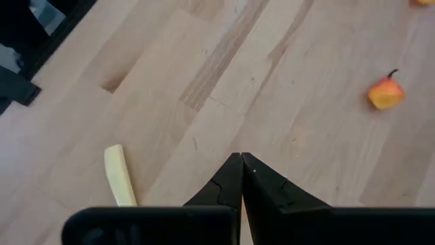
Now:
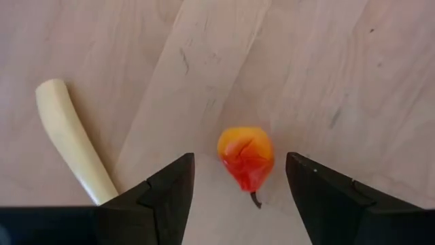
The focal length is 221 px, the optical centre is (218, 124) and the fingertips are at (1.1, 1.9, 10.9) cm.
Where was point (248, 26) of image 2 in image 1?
[231, 130]
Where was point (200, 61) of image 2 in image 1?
[203, 145]
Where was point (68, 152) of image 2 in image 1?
[117, 188]
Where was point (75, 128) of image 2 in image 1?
[124, 173]
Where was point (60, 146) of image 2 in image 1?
[113, 184]
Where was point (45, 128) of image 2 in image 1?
[106, 172]
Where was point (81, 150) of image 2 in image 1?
[125, 188]
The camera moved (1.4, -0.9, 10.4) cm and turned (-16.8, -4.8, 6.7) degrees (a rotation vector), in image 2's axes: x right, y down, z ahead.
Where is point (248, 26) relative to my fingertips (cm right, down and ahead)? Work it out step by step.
Match in image 1: (231, 130)
Lens distortion: small
Corrected for the turn = (231, 130) rotated by (16.8, 4.8, -6.7) degrees = (247, 61)
Parallax in y = 61 - 26 = 35 px
Pixels from centre = 61 - 124 = -63 px
Depth = (focal length * move down - pixels from centre * move ahead) / parallax = (221 * (-0.9) - (-63) * 10.4) / 35 = (-198.9 - (-655.2)) / 35 = 456.3 / 35 = 13.0 cm
Right of the camera = (x - centre x) * depth / focal length = (248 - 218) * 13.0 / 221 = 1.8 cm
Down from the camera = (y - centre y) * depth / focal length = (26 - 124) * 13.0 / 221 = -5.8 cm
Offset = (right, down, depth) - fingertips = (1.8, -5.8, 13.0) - (1.1, 1.9, 10.9) = (0.7, -7.7, 2.1) cm
Between the fingers? no
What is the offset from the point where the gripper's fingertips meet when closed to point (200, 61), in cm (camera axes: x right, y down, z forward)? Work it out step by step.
Match in image 1: (203, 145)
Lens distortion: small, but the point shifts too little to triangulate reliably
Depth ≈ 13.2 cm
Right of the camera = (x - centre x) * depth / focal length = (200 - 218) * 13.2 / 221 = -1.1 cm
Down from the camera = (y - centre y) * depth / focal length = (61 - 124) * 13.2 / 221 = -3.8 cm
Offset = (right, down, depth) - fingertips = (-1.1, -3.8, 13.2) - (1.1, 1.9, 10.9) = (-2.2, -5.7, 2.3) cm
Between the fingers? no
